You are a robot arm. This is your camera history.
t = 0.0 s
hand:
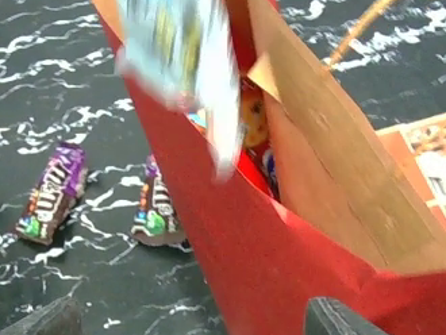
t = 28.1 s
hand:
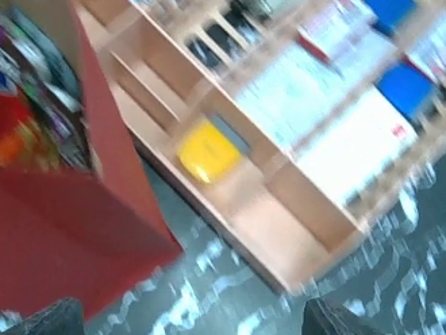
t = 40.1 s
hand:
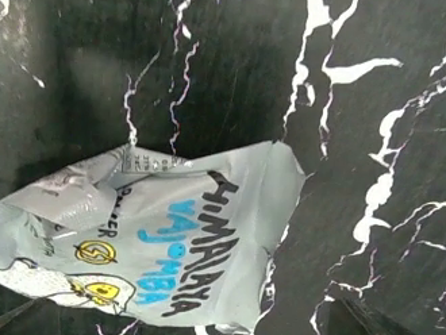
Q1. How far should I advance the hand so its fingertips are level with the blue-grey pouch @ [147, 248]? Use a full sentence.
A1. Ignoring sideways offset, the blue-grey pouch @ [147, 248] is ahead of the fingertips along the gripper's pointing direction by 0.027 metres.

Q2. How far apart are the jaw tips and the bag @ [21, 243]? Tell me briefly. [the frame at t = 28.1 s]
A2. Measured from the fingertips, the bag @ [21, 243] is 0.140 metres away.

